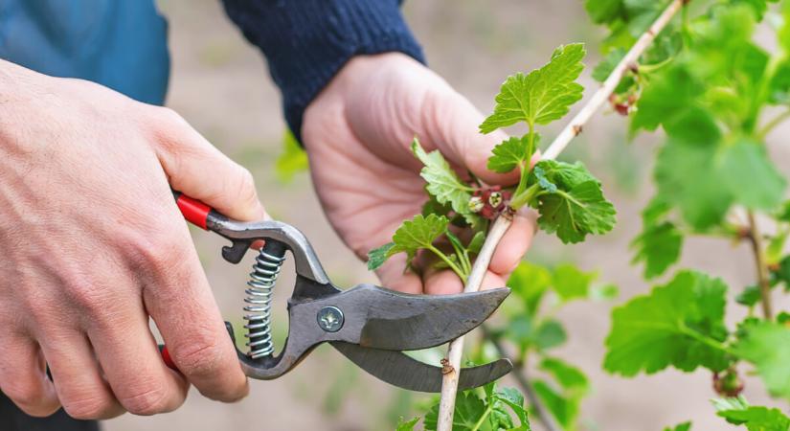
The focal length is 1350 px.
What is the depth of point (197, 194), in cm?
54.1
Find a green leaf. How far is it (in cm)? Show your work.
Pixel: (670, 328)
Edges: (604, 358), (725, 304)
Apparent span = √((725 − 604)² + (358 − 304)²) = 133 px
Actual span ≈ 5.5 cm
Distance from the camera = focal length × actual span ÷ apparent span = 1350 × 5.5 ÷ 133 = 55.8 cm
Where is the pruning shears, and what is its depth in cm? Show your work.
Pixel: (341, 312)
Edges: (177, 203), (507, 370)
Apparent span = √((507 − 177)² + (370 − 203)²) = 370 px
Actual span ≈ 14.9 cm
Distance from the camera = focal length × actual span ÷ apparent span = 1350 × 14.9 ÷ 370 = 54.4 cm
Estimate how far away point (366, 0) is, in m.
0.694
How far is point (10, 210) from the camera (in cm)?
49.6
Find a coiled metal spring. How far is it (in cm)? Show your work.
Pixel: (261, 300)
Edges: (254, 358), (269, 241)
Apparent span = √((269 − 254)² + (358 − 241)²) = 118 px
Actual span ≈ 4.8 cm
Distance from the camera = focal length × actual span ÷ apparent span = 1350 × 4.8 ÷ 118 = 54.9 cm
